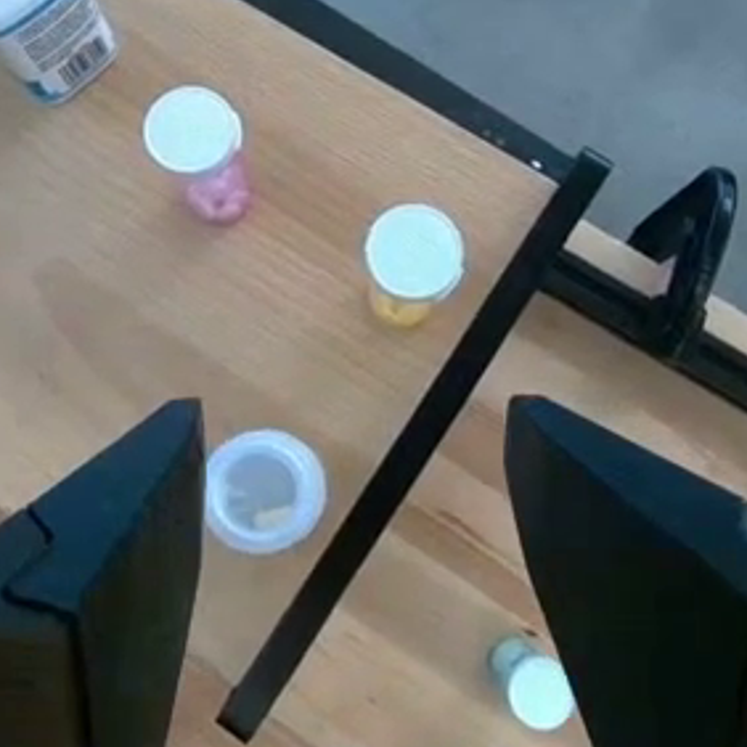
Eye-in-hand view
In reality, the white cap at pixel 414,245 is 2.6 cm wide.
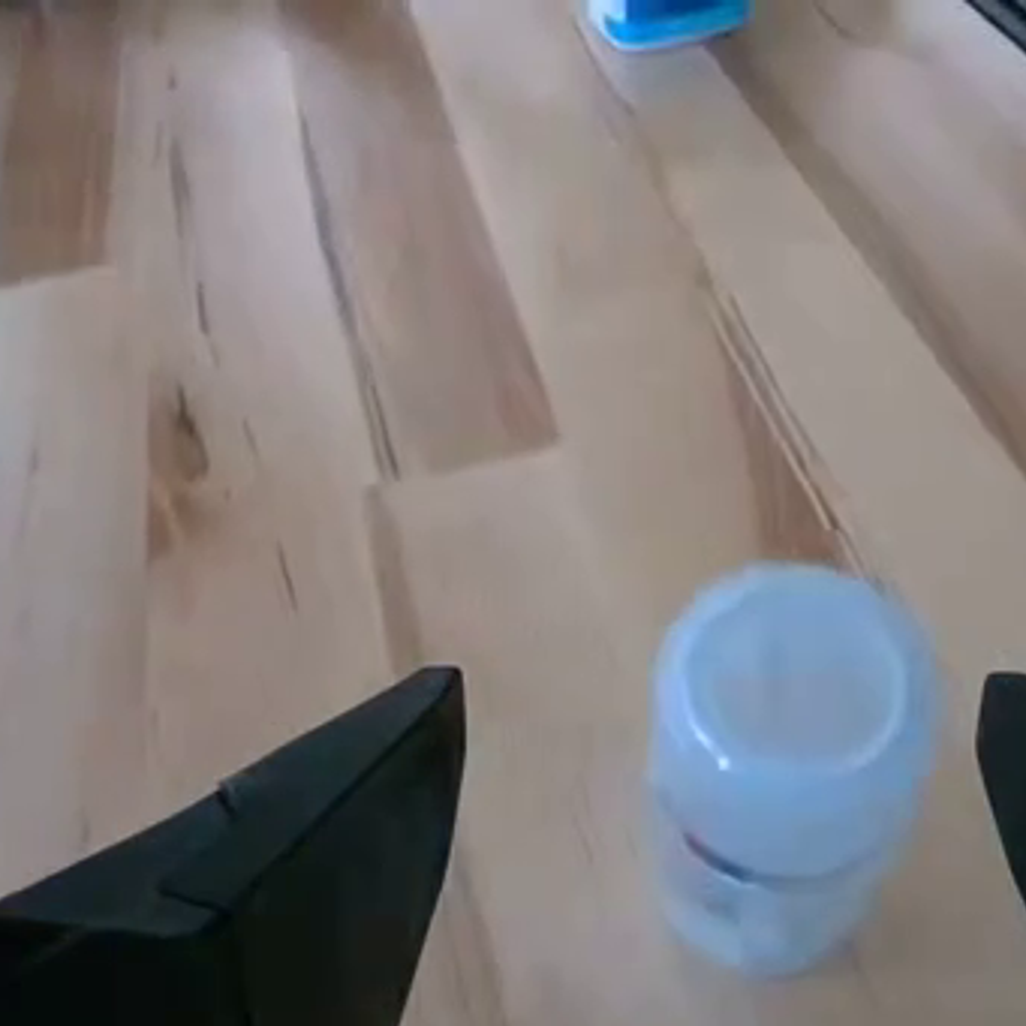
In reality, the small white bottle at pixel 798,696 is 3.0 cm wide.
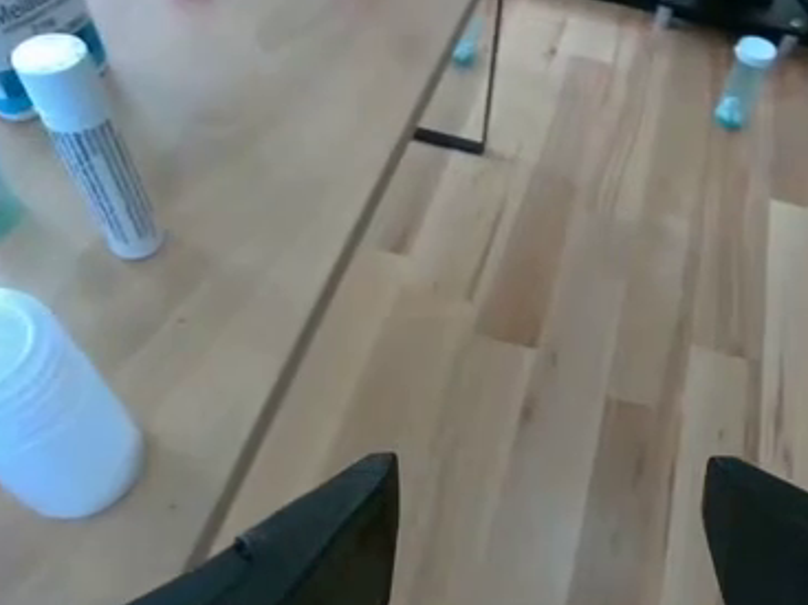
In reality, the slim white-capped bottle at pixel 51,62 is 1.6 cm wide.
